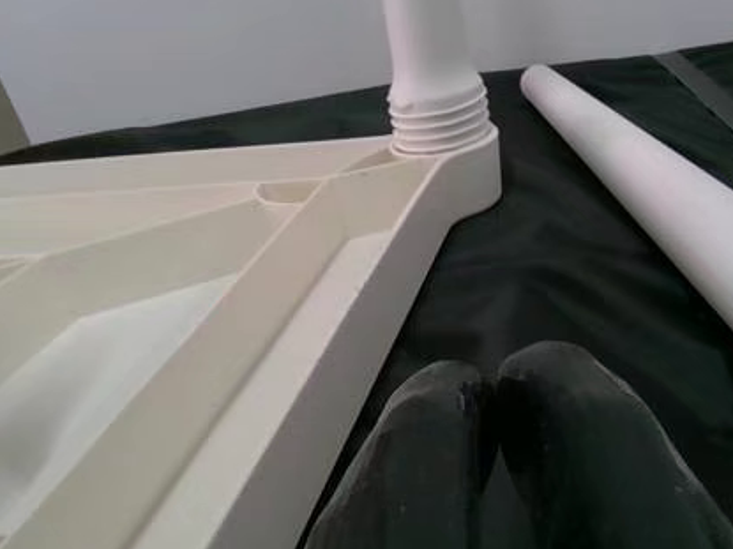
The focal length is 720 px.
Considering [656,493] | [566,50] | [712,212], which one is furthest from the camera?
[566,50]

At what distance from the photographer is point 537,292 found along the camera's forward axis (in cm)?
28.2

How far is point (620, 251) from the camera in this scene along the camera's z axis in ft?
0.989

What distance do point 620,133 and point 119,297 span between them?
0.824 ft

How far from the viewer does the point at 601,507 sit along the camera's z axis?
2.37 inches

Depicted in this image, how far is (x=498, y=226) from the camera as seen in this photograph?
0.348m

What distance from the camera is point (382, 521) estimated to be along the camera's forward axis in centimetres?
6.1

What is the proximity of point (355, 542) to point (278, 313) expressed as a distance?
19.8cm

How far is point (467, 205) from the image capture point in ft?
1.129

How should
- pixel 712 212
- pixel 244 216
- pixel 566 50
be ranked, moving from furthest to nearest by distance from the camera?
pixel 566 50, pixel 244 216, pixel 712 212

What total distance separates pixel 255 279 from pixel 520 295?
4.16 inches

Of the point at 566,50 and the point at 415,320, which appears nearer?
the point at 415,320

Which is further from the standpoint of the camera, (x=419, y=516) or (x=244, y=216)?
(x=244, y=216)

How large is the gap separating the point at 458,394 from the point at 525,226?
0.277 metres

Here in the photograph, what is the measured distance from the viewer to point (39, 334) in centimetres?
29.8

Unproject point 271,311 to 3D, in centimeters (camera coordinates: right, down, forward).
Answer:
(-3.3, 1.3, 25.3)

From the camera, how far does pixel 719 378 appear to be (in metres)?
0.214

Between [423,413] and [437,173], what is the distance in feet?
0.811

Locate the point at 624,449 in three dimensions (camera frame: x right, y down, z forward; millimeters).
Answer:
(24, 17, 65)

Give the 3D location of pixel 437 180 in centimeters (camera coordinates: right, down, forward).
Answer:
(3.1, -4.1, 31.3)

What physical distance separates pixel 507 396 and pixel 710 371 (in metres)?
0.163

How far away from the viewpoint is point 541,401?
77 millimetres

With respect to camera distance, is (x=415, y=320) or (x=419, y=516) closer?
(x=419, y=516)
